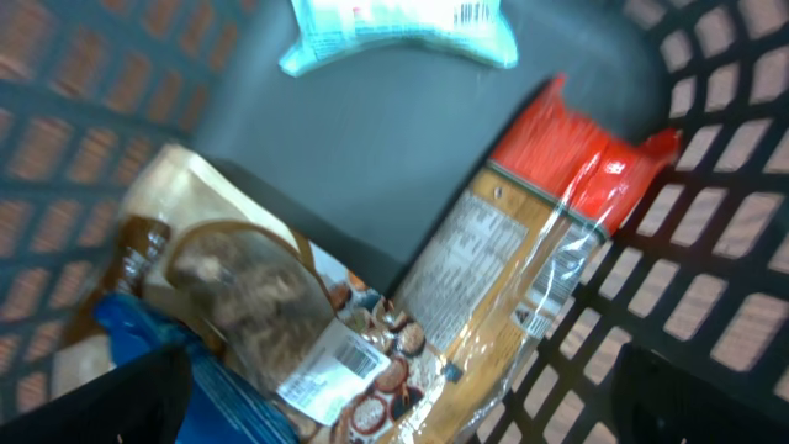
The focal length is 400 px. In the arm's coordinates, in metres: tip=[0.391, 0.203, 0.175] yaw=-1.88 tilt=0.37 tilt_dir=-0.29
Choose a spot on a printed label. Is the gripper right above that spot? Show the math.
Printed label: pixel (340, 368)
Spot straight below the gripper: (396, 257)
Offset right in the picture ~ -0.030 m
Offset up in the picture ~ -0.055 m
Picture right, in the arm's axes = (cos(yaw), sin(yaw)) = (cos(-1.88), sin(-1.88)) = (-0.304, -0.953)
Picture up, in the arm's axes = (-sin(yaw), cos(yaw)) = (0.953, -0.304)
Move = offset right * picture right + offset up * picture up = -0.030 * (-0.304, -0.953) + (-0.055) * (0.953, -0.304) = (-0.043, 0.045) m
Goal = tip + move = (0.391, 0.203) + (-0.043, 0.045) = (0.348, 0.248) m
Length of the move = sqrt((-0.043)**2 + 0.045**2) = 0.062 m
Lined up (within 0.02 m)? 0.062 >= 0.02, so no
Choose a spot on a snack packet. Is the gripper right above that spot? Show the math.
Snack packet: pixel (461, 26)
Spot straight below the gripper: (396, 257)
Offset right in the picture ~ 0.032 m
Offset up in the picture ~ 0.121 m
Picture right, in the arm's axes = (cos(yaw), sin(yaw)) = (cos(-1.88), sin(-1.88)) = (-0.304, -0.953)
Picture up, in the arm's axes = (-sin(yaw), cos(yaw)) = (0.953, -0.304)
Move = offset right * picture right + offset up * picture up = 0.032 * (-0.304, -0.953) + 0.121 * (0.953, -0.304) = (0.106, -0.067) m
Goal = tip + move = (0.391, 0.203) + (0.106, -0.067) = (0.497, 0.136) m
Length of the move = sqrt(0.106**2 + (-0.067)**2) = 0.125 m
Lined up (within 0.02 m)? 0.125 >= 0.02, so no
